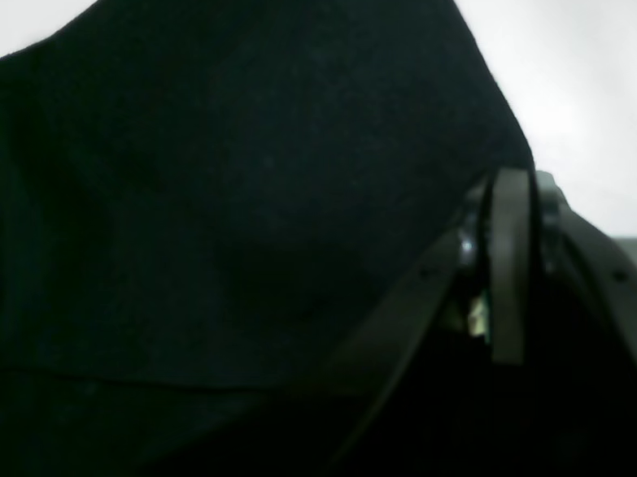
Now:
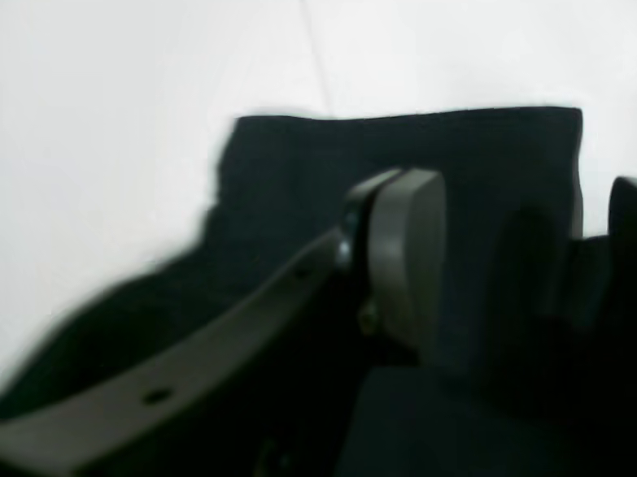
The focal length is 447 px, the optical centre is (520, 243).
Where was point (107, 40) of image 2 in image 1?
out of view
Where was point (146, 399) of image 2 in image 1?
on the gripper
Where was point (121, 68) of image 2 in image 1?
out of view
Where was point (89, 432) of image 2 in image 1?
on the gripper
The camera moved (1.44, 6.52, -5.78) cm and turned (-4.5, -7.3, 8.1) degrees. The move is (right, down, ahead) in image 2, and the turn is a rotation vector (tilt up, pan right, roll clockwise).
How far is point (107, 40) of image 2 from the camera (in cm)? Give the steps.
In image 1: out of view, so can't triangulate
Depth by eye ~ 23.0 cm
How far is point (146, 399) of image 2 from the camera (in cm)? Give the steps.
In image 1: it moves with the camera, so can't triangulate
Depth by eye ~ 5.4 cm
